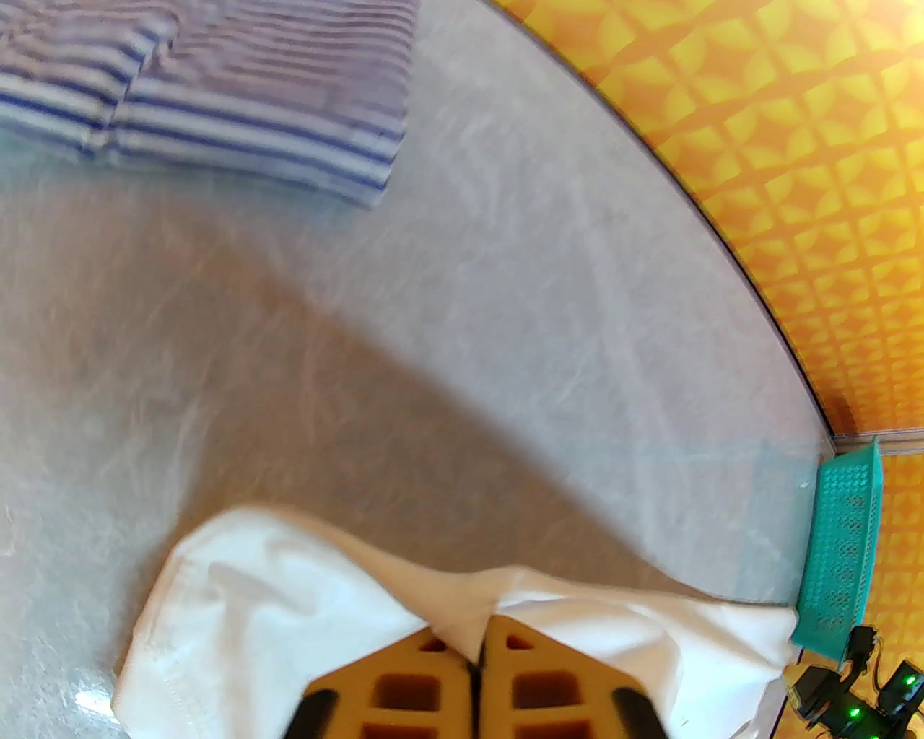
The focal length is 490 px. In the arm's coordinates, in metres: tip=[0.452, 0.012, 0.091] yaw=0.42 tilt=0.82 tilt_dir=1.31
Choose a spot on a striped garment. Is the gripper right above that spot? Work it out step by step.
Striped garment: at (290, 91)
Spot straight below the gripper: (312, 543)
Error right in the picture ~ -0.029 m
Error up in the picture ~ 0.150 m
Picture right, in the arm's axes = (cos(yaw), sin(yaw)) = (cos(0.42), sin(0.42)) = (0.913, 0.408)
Picture up, in the arm's axes = (-sin(yaw), cos(yaw)) = (-0.408, 0.913)
Move = error right * picture right + error up * picture up = -0.029 * (0.913, 0.408) + 0.150 * (-0.408, 0.913) = (-0.088, 0.125) m
Target = tip + move = (0.452, 0.012) + (-0.088, 0.125) = (0.364, 0.137) m
Length of the move = sqrt((-0.088)**2 + 0.125**2) = 0.153 m
Lined up (within 0.02 m)? 0.153 >= 0.02, so no
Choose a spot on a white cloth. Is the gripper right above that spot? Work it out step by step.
White cloth: at (264, 601)
Spot straight below the gripper: (312, 543)
Error right in the picture ~ -0.016 m
Error up in the picture ~ -0.022 m
Picture right, in the arm's axes = (cos(yaw), sin(yaw)) = (cos(0.42), sin(0.42)) = (0.913, 0.408)
Picture up, in the arm's axes = (-sin(yaw), cos(yaw)) = (-0.408, 0.913)
Move = error right * picture right + error up * picture up = -0.016 * (0.913, 0.408) + (-0.022) * (-0.408, 0.913) = (-0.006, -0.027) m
Target = tip + move = (0.452, 0.012) + (-0.006, -0.027) = (0.446, -0.015) m
Length of the move = sqrt((-0.006)**2 + (-0.027)**2) = 0.028 m
Lined up (within 0.02 m)? 0.028 >= 0.02, so no
